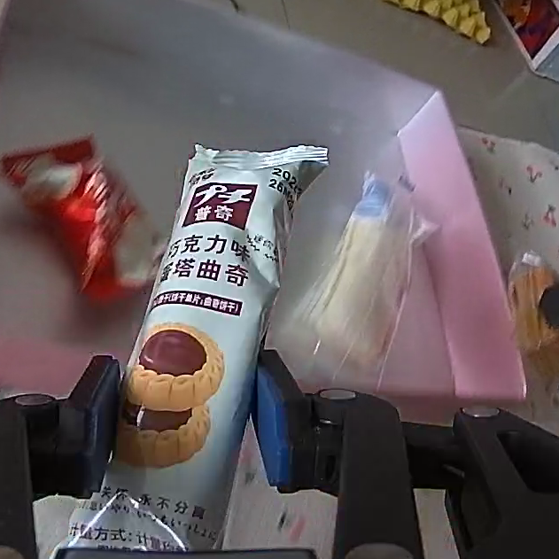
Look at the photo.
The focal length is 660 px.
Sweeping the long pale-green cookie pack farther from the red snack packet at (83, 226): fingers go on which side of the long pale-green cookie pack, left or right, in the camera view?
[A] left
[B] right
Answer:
[A] left
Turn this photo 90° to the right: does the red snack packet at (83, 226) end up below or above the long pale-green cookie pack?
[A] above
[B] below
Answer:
[A] above
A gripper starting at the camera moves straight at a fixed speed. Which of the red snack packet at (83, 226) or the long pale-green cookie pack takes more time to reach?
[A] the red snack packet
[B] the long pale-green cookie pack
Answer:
[A] the red snack packet
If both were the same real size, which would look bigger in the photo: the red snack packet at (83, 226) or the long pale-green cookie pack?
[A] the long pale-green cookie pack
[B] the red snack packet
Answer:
[A] the long pale-green cookie pack
